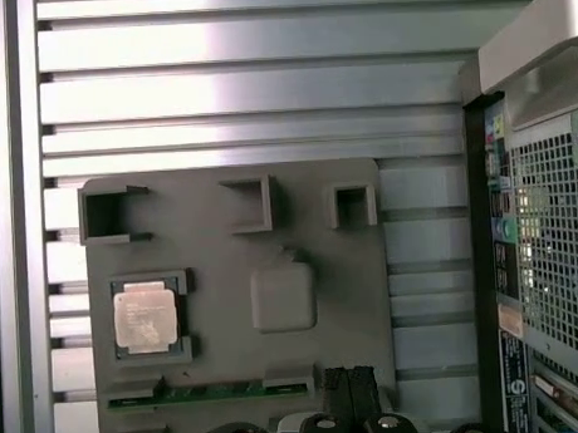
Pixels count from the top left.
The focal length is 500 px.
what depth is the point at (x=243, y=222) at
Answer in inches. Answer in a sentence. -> The point at (x=243, y=222) sits about 14.5 inches away.
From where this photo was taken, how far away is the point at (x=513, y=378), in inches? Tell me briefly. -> Depth: 13.8 inches.
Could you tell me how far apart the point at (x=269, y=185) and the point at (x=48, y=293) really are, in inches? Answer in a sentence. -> They're about 7.5 inches apart.
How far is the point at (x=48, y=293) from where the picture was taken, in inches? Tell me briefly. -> Depth: 15.1 inches.
